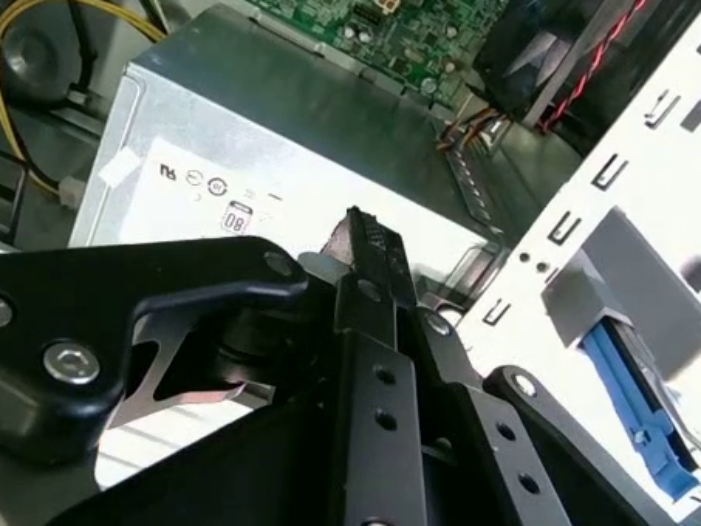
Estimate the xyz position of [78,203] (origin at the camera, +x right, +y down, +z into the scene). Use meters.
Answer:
(-0.123, -0.027, 0.271)

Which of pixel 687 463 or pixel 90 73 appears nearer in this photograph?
pixel 687 463

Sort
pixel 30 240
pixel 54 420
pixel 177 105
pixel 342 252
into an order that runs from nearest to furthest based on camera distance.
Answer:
1. pixel 54 420
2. pixel 342 252
3. pixel 177 105
4. pixel 30 240

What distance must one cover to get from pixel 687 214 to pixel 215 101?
309 mm

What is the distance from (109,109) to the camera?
1.131 feet

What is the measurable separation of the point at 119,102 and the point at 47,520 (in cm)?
15.8

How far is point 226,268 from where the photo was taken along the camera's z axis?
0.343 ft

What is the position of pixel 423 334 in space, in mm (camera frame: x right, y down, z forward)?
(14, 14, 117)

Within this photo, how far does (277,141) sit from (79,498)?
0.489ft

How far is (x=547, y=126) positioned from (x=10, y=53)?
286 mm

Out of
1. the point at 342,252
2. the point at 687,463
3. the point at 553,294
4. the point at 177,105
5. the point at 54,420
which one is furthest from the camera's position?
the point at 553,294

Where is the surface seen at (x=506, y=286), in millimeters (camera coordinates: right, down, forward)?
(54, 8, 213)

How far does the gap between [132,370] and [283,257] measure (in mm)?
37

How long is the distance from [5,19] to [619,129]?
10.20 inches

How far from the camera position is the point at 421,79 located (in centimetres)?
33.1

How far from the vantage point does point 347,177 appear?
0.207m

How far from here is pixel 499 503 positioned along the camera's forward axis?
0.077 metres

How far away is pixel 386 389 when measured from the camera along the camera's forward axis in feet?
0.293

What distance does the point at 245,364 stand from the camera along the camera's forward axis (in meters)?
0.109

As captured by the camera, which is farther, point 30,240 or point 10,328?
point 30,240

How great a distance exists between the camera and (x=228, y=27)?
0.956 ft

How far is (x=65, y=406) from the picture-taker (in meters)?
0.066
